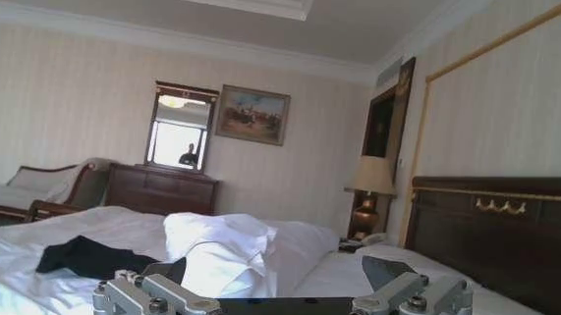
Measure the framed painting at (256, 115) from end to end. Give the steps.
Real size ≈ 77.9 cm
Endpoints: (219, 109), (286, 121)
Apparent size = √((286 − 219)² + (121 − 109)²) = 68 px
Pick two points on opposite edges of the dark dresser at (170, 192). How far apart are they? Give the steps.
Real size ≈ 111.7 cm
Endpoints: (109, 184), (215, 199)
Apparent size = √((215 − 109)² + (199 − 184)²) = 107 px
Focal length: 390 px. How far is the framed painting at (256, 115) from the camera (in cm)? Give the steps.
Depth = focal length × real size ÷ apparent size = 390 × 77.9 ÷ 68 = 446.8 cm
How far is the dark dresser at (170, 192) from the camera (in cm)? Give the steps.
Depth = focal length × real size ÷ apparent size = 390 × 111.7 ÷ 107 = 407.1 cm
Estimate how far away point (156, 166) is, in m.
4.407
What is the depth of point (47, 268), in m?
1.086
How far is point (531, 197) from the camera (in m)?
1.607
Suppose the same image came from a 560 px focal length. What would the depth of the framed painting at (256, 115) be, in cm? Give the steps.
Depth = focal length × real size ÷ apparent size = 560 × 77.9 ÷ 68 = 641.5 cm
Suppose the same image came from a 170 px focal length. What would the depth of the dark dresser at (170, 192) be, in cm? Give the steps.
Depth = focal length × real size ÷ apparent size = 170 × 111.7 ÷ 107 = 177.5 cm
